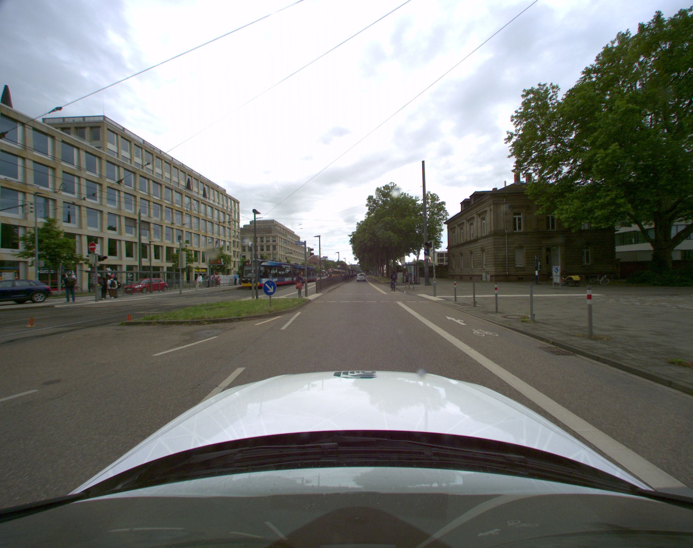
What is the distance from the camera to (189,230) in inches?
2158

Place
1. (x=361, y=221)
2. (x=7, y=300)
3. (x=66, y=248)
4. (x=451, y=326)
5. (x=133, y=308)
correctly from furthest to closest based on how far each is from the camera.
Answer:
1. (x=361, y=221)
2. (x=66, y=248)
3. (x=7, y=300)
4. (x=133, y=308)
5. (x=451, y=326)

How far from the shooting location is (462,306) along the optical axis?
37.0 ft

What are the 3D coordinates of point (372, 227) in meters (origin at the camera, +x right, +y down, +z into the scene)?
(3.66, -7.70, 44.59)

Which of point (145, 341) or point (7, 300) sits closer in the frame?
point (145, 341)

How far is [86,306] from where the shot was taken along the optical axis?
15.0 m

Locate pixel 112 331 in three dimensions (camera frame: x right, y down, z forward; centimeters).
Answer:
(-675, 164, 734)

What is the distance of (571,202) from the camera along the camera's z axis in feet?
69.0

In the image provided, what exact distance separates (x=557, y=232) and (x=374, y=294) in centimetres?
2394

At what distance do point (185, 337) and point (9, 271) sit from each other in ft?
123

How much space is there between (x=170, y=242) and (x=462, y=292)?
53205 millimetres

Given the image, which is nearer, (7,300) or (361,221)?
(7,300)

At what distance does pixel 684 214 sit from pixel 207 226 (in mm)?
75534

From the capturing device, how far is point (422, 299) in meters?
14.6

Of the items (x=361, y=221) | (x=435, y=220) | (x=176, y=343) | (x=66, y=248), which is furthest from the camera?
(x=361, y=221)

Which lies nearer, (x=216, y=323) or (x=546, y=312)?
(x=216, y=323)

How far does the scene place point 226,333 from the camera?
6.79 metres

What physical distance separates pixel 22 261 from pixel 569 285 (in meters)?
54.1

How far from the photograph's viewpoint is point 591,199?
20643 mm

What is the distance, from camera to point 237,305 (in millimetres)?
10922

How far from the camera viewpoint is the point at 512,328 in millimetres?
6853

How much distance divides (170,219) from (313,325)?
181ft

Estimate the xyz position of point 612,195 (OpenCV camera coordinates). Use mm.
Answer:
(18002, -5212, 17876)
